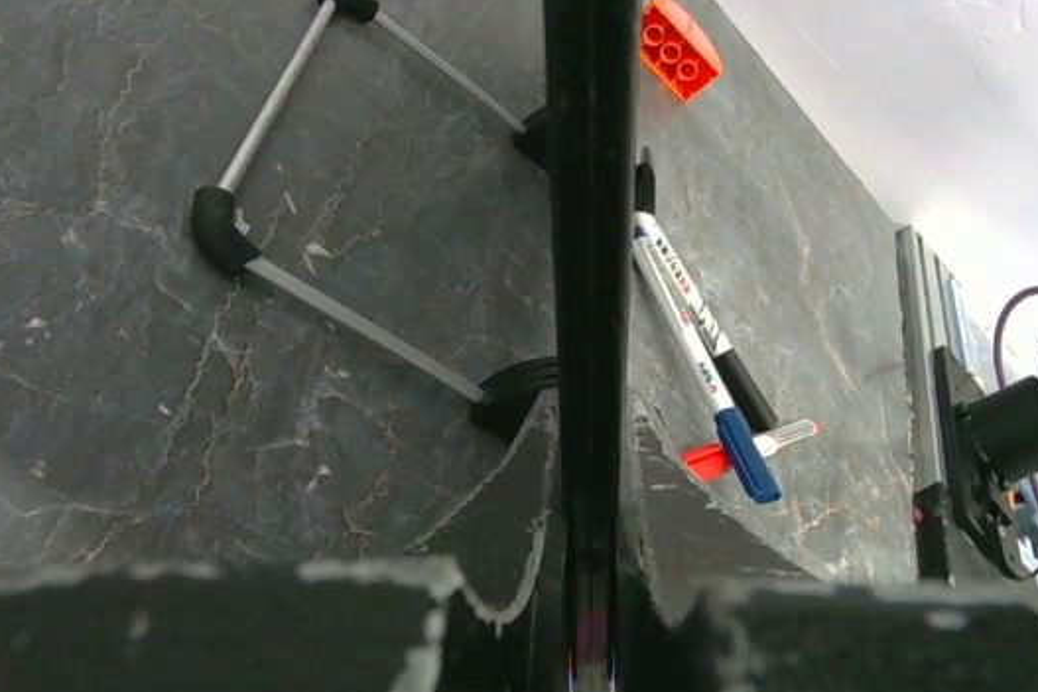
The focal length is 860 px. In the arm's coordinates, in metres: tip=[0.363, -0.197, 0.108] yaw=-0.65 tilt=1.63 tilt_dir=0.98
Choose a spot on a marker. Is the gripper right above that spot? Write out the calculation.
Marker: at (757, 482)
Where the gripper would land: (314, 600)
Error right in the picture ≈ 0.167 m
Error up in the picture ≈ 0.098 m
Picture right, in the arm's axes = (cos(yaw), sin(yaw)) = (cos(-0.65), sin(-0.65)) = (0.796, -0.605)
Picture up, in the arm's axes = (-sin(yaw), cos(yaw)) = (0.605, 0.796)
Move = error right · picture right + error up · picture up = 0.167 · (0.796, -0.605) + 0.098 · (0.605, 0.796) = (0.192, -0.023) m
New position = tip + move = (0.363, -0.197) + (0.192, -0.023) = (0.555, -0.220) m
Distance to move = √(0.192² + (-0.023)²) = 0.193 m
Lined up (within 0.02 m)? 0.193 ≥ 0.02, so no
